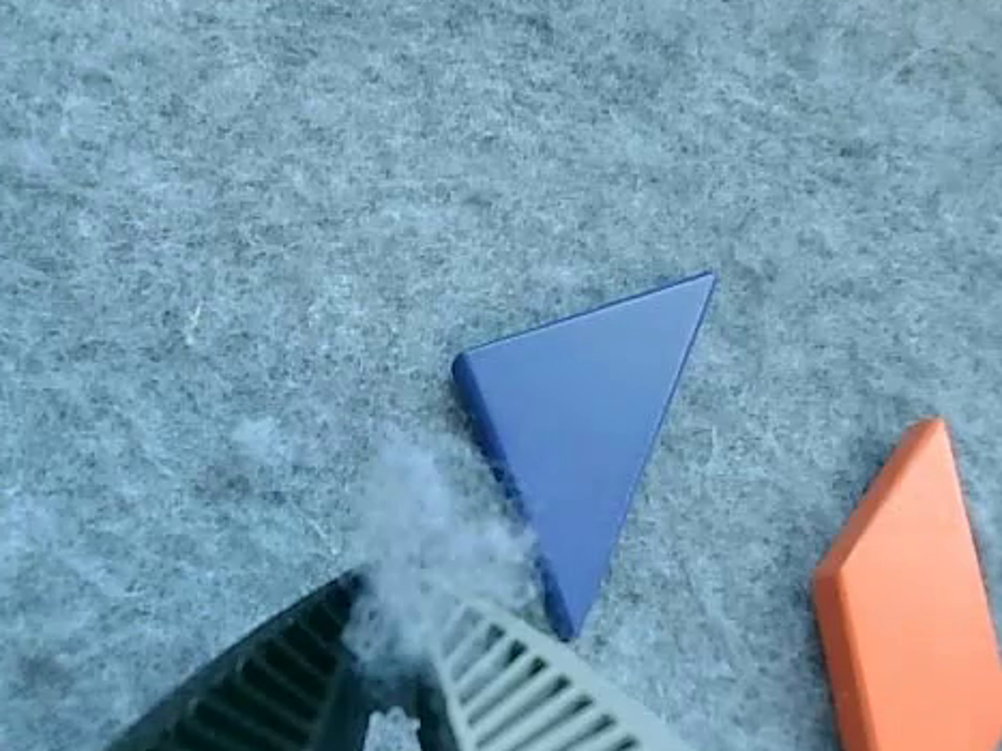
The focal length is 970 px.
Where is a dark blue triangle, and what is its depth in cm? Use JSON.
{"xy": [588, 421], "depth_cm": 14.6}
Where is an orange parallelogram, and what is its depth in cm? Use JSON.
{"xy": [910, 649], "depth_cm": 14.4}
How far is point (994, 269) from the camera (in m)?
0.172
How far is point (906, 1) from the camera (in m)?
0.183
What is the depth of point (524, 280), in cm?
15.8
